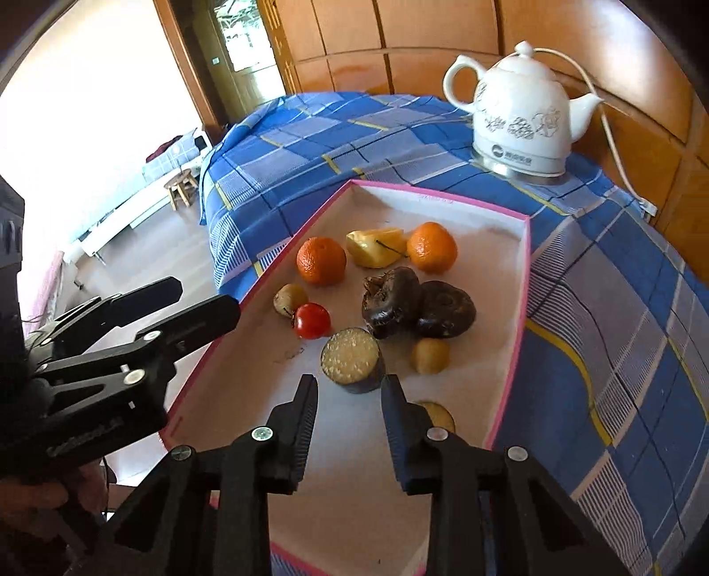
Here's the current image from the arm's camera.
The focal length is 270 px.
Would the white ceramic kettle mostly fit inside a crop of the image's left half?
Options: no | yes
no

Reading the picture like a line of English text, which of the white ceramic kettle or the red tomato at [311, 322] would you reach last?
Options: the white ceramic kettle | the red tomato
the white ceramic kettle

